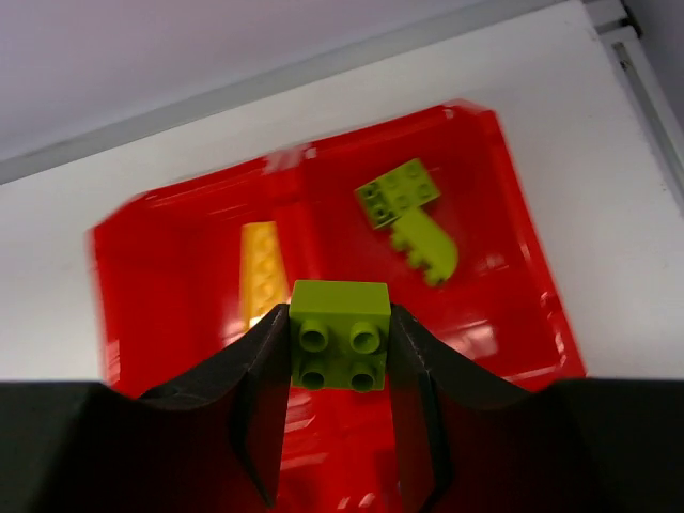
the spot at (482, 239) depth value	0.274 meters
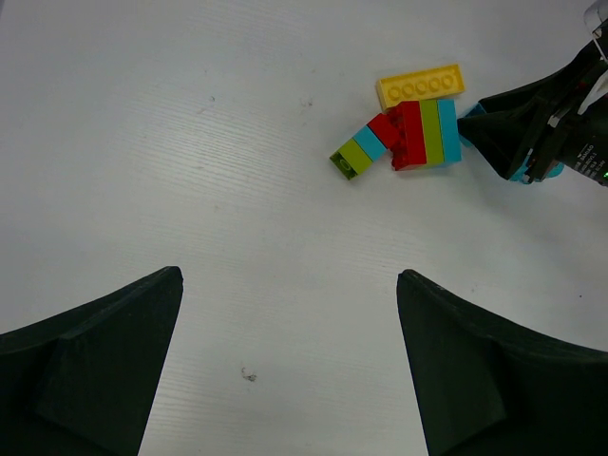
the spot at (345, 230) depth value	0.373 meters
